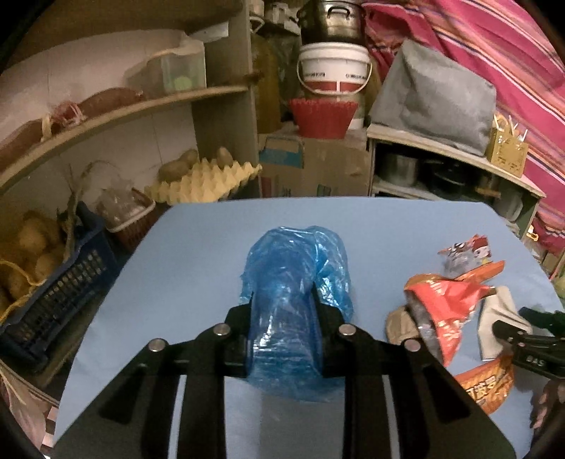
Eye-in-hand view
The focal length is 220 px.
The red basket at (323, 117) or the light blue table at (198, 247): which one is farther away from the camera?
The red basket.
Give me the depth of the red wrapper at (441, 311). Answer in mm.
Approx. 120 mm.
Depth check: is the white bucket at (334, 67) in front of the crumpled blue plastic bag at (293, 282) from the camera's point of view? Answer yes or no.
No.
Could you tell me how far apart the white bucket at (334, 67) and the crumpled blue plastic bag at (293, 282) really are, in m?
Approx. 0.844 m.
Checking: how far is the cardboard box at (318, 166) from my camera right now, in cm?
Approx. 61.8 cm.
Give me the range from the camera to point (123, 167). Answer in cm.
Approx. 48.5 cm.
